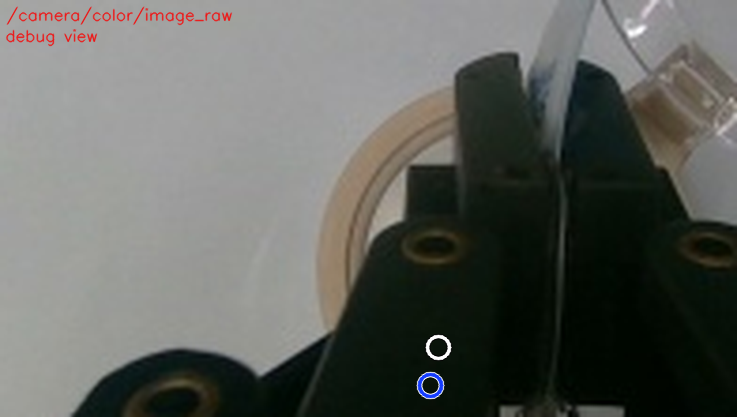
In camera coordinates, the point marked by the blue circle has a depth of 6 centimeters.
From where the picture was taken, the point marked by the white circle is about 7 centimeters away.
